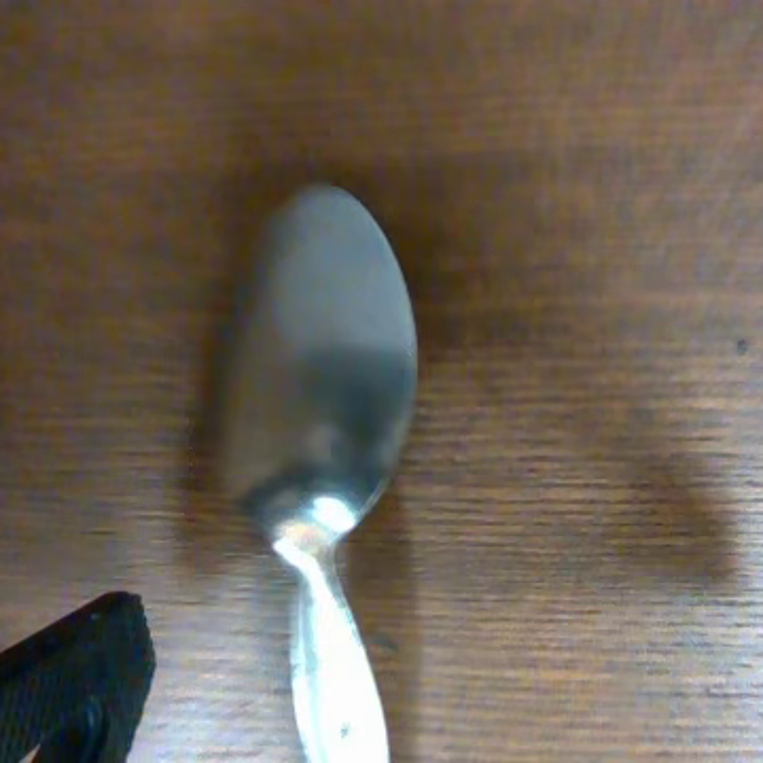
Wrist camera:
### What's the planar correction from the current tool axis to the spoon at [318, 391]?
Left by 1.9 centimetres, up by 3.0 centimetres.

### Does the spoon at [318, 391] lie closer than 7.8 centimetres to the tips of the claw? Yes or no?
Yes.

